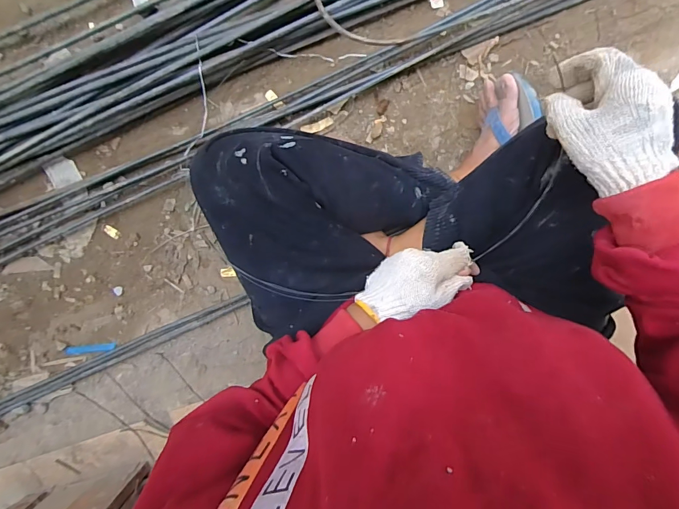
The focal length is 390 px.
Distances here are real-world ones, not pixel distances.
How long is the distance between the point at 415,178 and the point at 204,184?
279mm

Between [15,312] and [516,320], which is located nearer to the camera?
[516,320]

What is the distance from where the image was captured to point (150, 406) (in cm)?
69.0

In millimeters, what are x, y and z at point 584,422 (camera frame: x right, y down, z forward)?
(132, 91, 210)

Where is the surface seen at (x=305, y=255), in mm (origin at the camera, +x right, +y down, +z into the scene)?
(-41, 2, 472)

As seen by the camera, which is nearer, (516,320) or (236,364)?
(516,320)

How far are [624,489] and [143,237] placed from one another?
73.4 cm

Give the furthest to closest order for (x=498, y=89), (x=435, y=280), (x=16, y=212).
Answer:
(x=16, y=212) → (x=498, y=89) → (x=435, y=280)

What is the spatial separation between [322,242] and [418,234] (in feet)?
0.49

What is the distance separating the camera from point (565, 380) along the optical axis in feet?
0.77

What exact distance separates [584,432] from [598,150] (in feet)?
0.72

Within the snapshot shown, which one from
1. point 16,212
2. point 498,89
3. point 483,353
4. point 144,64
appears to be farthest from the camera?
point 16,212

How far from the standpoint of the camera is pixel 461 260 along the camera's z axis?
41.2 centimetres

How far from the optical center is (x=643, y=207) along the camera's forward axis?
297mm

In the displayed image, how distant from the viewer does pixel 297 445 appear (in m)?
0.28

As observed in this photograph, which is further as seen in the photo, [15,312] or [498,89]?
[15,312]

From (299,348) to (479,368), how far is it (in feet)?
0.60

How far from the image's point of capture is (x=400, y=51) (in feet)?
2.05

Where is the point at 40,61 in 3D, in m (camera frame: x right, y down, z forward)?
(-0.515, -0.333, 0.670)

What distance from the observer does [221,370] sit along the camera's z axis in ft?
2.26

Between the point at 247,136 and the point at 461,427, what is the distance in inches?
15.25

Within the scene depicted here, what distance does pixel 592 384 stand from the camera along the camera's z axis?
0.739 feet

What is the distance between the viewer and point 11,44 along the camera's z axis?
0.67 m
